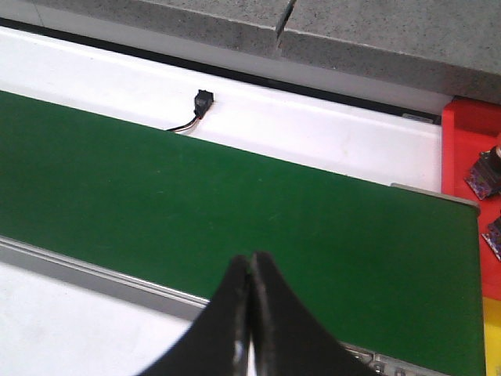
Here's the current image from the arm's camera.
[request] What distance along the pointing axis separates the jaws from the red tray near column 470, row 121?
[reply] 36.0 centimetres.
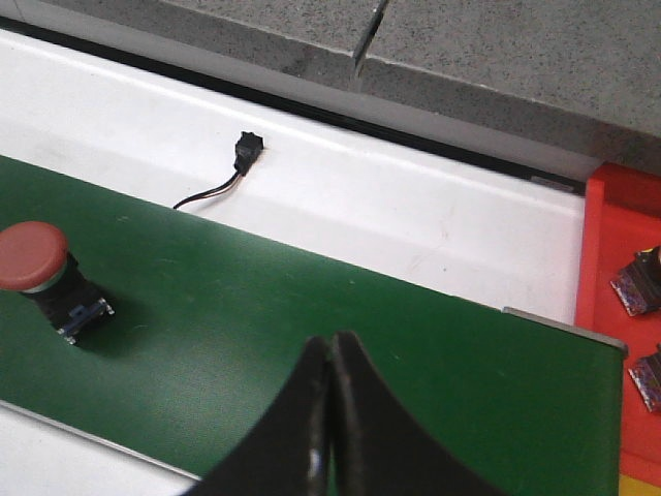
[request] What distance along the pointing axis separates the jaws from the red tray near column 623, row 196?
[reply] 31.7 centimetres.
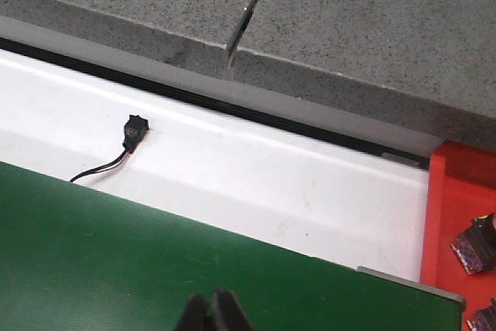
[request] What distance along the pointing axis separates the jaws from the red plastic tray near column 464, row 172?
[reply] 31.7 centimetres.
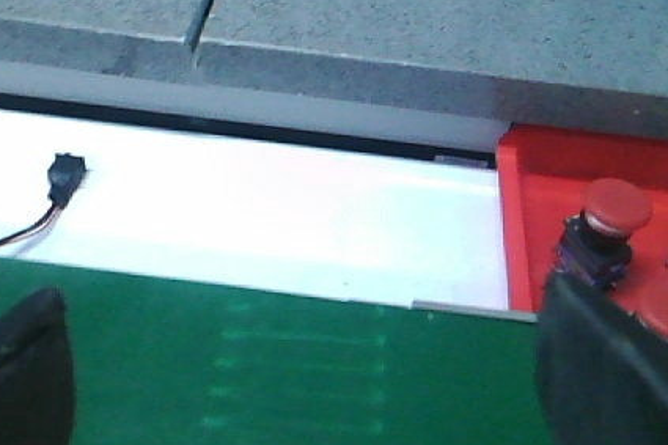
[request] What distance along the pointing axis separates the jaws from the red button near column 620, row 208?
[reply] 28.7 centimetres.
